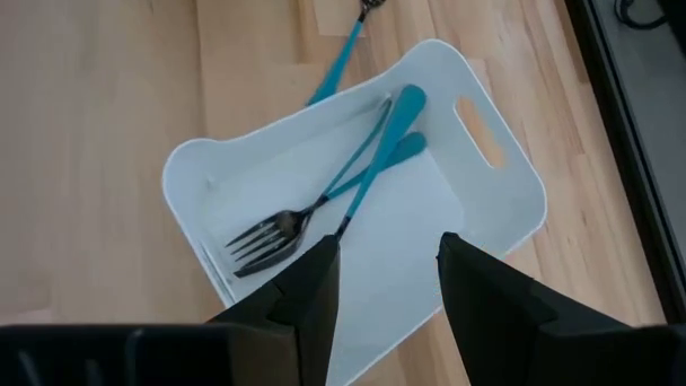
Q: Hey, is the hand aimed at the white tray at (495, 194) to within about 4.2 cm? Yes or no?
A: No
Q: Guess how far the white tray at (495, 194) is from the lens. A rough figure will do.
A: 26 cm
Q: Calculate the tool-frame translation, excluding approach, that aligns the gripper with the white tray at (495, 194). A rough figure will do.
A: 9 cm to the right and 4 cm down
